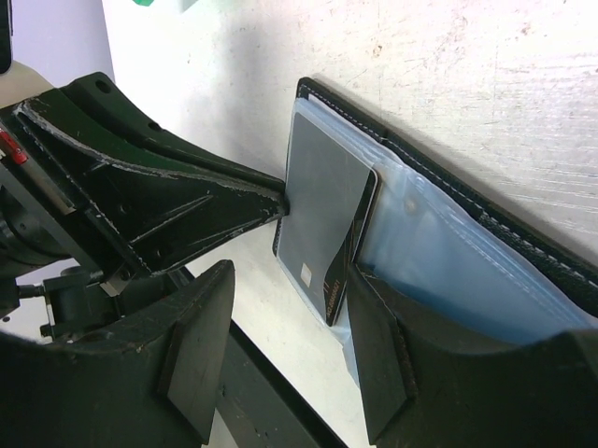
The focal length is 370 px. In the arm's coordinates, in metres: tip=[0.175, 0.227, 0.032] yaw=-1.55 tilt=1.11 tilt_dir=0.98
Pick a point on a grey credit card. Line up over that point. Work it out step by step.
Grey credit card: pixel (331, 186)
Going straight down, the gripper lands at: (333, 257)
Error right in the picture: about -0.001 m
Error up in the picture: about 0.031 m
Picture right, in the arm's axes = (cos(yaw), sin(yaw)) = (cos(-1.55), sin(-1.55)) = (0.021, -1.000)
Picture up, in the arm's axes = (-sin(yaw), cos(yaw)) = (1.000, 0.021)
Move = error right * picture right + error up * picture up = -0.001 * (0.021, -1.000) + 0.031 * (1.000, 0.021) = (0.031, 0.002) m
New position = tip + move = (0.175, 0.227) + (0.031, 0.002) = (0.206, 0.229) m
Length of the move = sqrt(0.031^2 + 0.002^2) = 0.031 m
Lined up before moving (within 0.02 m)? 0.031 >= 0.02, so no
